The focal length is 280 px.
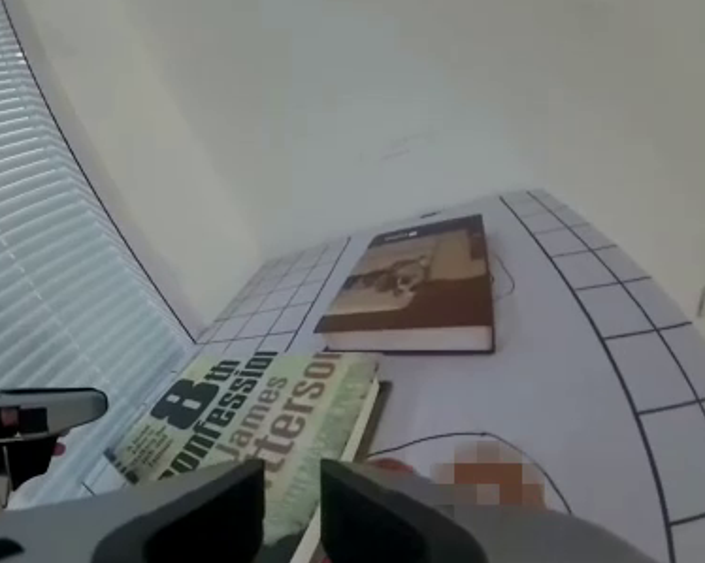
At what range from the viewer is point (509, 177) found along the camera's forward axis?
50.3 cm

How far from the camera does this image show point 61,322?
26.4cm

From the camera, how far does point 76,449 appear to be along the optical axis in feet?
0.71

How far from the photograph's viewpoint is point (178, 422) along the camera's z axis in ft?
0.68

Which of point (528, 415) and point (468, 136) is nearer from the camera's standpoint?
point (528, 415)

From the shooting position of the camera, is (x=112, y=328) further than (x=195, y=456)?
Yes

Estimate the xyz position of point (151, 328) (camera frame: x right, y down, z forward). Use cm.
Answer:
(-34.1, 7.3, 40.4)

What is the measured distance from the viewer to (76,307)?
29.0cm

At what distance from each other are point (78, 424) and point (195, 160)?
22.61 inches

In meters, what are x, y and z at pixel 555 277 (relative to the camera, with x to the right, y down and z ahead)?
(0.205, -0.009, 0.269)

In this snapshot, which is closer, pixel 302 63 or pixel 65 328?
pixel 65 328

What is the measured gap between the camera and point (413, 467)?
0.504 feet

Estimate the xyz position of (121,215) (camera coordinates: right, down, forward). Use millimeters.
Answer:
(-354, -118, 357)

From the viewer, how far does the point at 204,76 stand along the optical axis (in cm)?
49.7

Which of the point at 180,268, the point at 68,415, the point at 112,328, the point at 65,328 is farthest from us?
the point at 180,268

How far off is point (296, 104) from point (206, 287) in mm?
395

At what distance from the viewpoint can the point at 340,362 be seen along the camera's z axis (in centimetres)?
21.3

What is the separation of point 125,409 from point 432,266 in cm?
47.1

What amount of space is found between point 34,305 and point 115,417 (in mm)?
201

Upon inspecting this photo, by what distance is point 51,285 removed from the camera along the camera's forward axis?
0.26m

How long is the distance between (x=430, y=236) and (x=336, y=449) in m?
0.30

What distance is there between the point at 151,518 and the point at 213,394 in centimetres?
20.6

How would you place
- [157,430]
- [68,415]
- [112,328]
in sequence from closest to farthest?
[68,415] < [157,430] < [112,328]
